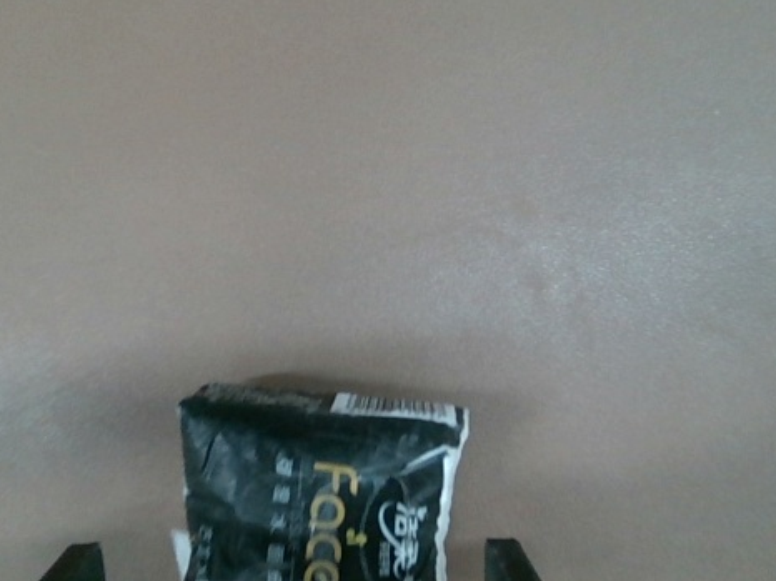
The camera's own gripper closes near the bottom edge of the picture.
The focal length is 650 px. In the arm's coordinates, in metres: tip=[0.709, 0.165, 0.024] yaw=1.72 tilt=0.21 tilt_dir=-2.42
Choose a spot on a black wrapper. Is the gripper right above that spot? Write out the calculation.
Black wrapper: at (320, 503)
Where the gripper would land: (296, 553)
Offset right in the image ≈ 0.007 m
Offset up in the image ≈ 0.013 m
Image right, in the arm's axes = (cos(yaw), sin(yaw)) = (cos(1.72), sin(1.72)) = (-0.149, 0.989)
Image up, in the arm's axes = (-sin(yaw), cos(yaw)) = (-0.989, -0.149)
Move = offset right * image right + offset up * image up = 0.007 * (-0.149, 0.989) + 0.013 * (-0.989, -0.149) = (-0.014, 0.005) m
Target = tip + move = (0.709, 0.165) + (-0.014, 0.005) = (0.695, 0.170) m
Distance to move = sqrt((-0.014)^2 + 0.005^2) = 0.015 m
Lined up (within 0.02 m)? 0.015 < 0.02, so yes
